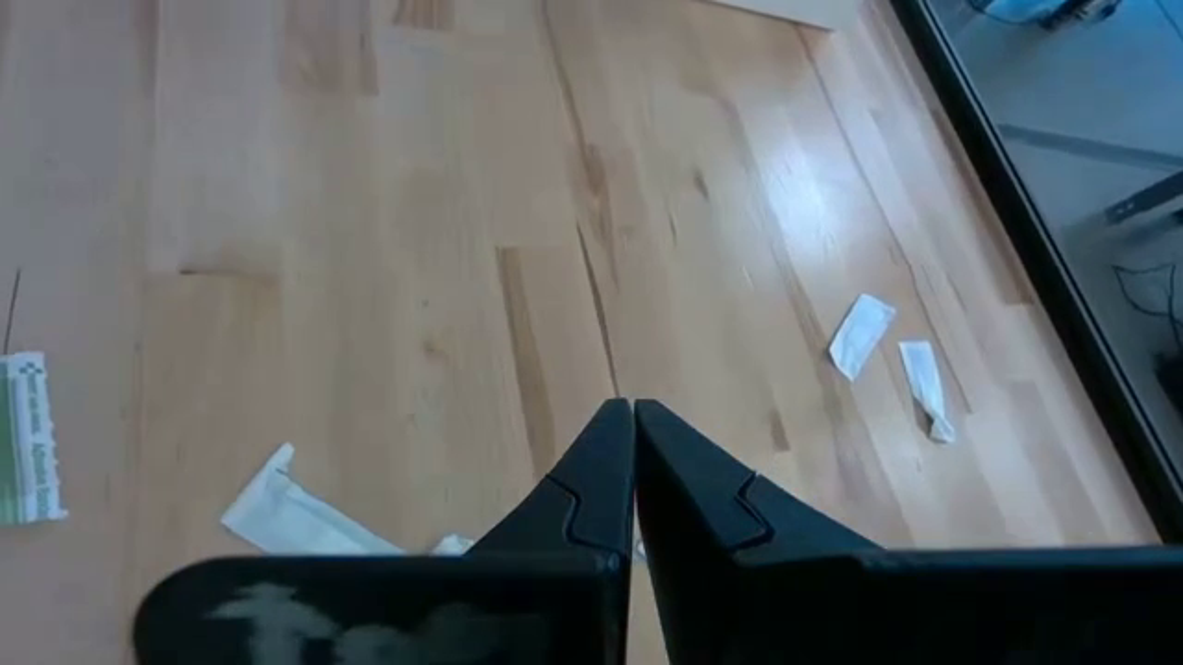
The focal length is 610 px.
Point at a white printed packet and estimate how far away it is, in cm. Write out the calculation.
Location: (30, 488)
Edge pixels: (34, 353), (34, 521)
Size in the image = 521 − 353 = 168 px
Real size ≈ 5.2 cm
Distance = focal length × real size / size in the image = 610 × 5.2 / 168 = 18.9 cm
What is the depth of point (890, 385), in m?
0.336
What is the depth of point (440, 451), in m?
0.227
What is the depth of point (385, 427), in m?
0.222
